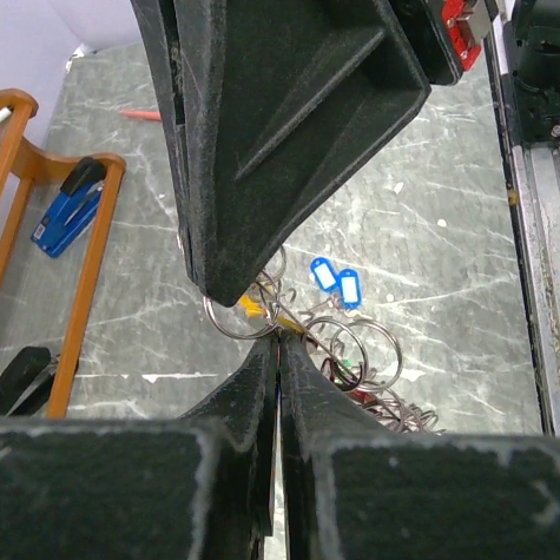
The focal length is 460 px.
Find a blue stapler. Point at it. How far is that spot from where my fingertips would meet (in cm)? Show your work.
Where the fingertips would meet: at (289, 343), depth ≈ 14.9 cm
Blue stapler: at (72, 210), depth ≈ 65.8 cm
Forward = object depth - fingertip depth = 65.8 - 14.9 = 50.9 cm
Right of the fingertips ≈ -30.6 cm
Down from the fingertips ≈ -12.5 cm
Distance = sqrt(forward^2 + right^2 + down^2) = sqrt(50.9^2 + (-30.6)^2 + (-12.5)^2) = 60.7 cm
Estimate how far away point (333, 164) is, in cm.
12.7
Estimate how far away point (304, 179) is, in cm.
12.7
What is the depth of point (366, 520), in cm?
3.1
